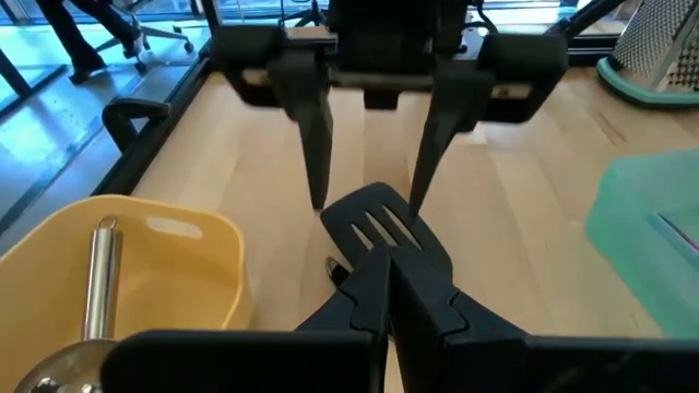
<question>Who's farther from the camera here, the surface at x=521, y=203 or the surface at x=531, y=299?</question>
<answer>surface at x=521, y=203</answer>
<question>Hey, which is nearer the camera, the surface at x=462, y=298 or the surface at x=8, y=210?</question>
<answer>surface at x=462, y=298</answer>
<question>Looking at this photo, what's the depth of the surface at x=658, y=142? In metres, please.</question>
<answer>0.40</answer>
<question>depth of the surface at x=251, y=230
In metres, please.</question>
<answer>0.33</answer>
<question>From the camera, how far is the surface at x=151, y=73? In metres, please.</question>
<answer>2.45</answer>
<question>How far is the surface at x=251, y=230 to the surface at x=151, y=73? In metres, please.</question>
<answer>2.66</answer>
